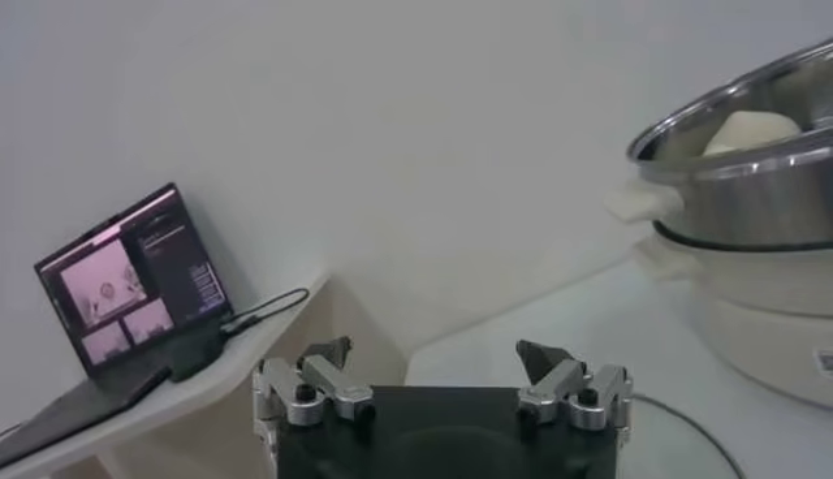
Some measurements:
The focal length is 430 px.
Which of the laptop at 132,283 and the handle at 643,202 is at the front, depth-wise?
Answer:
The handle.
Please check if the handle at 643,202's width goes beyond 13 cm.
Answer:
No.
